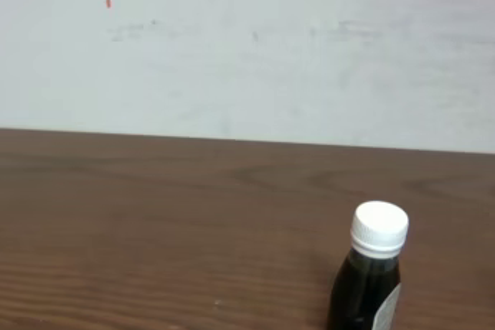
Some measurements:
(1) Set the gripper width for the white cap at (380, 220): how wide is it in centimetres? Just the number.
Solution: 2.9
(2) Give me the range from the camera to the white cap at (380, 220). I need it in centimetres. Just the number.
Solution: 25.6
